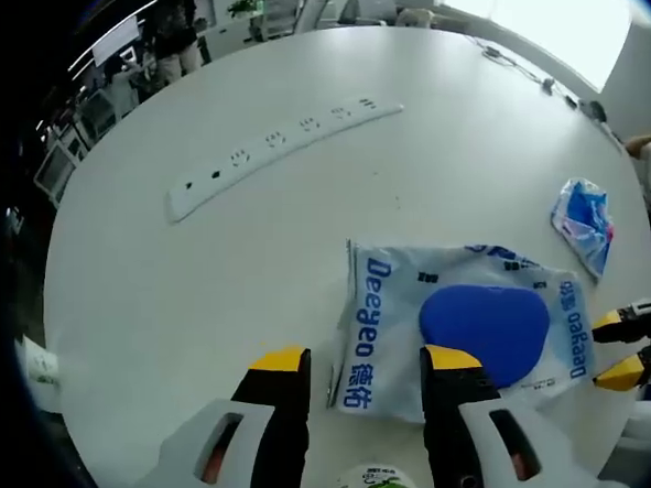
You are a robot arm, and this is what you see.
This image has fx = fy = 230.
[request] Does the camera see the white round table seen at (204, 288) at a greater distance than the long white power strip seen at (281, 144)? True or false?
[reply] false
[request] Estimate depth: the spot at pixel (361, 451).
[reply] 4.0 in
[request] how about the spot at pixel (213, 139), is it farther than 20 in from the camera
True or false?
[reply] false
[request] Given 10 in, is the spot at pixel (361, 299) nearer the camera than that? True or false?
[reply] true
[request] Checking: how far is the white round table seen at (204, 288) from the long white power strip seen at (281, 144)?
[reply] 6.2 in
[request] From where the camera stands, is the spot at pixel (505, 110) or the spot at pixel (229, 322) closer?
[reply] the spot at pixel (229, 322)
[request] depth of the spot at pixel (326, 296)
[reply] 6.0 in
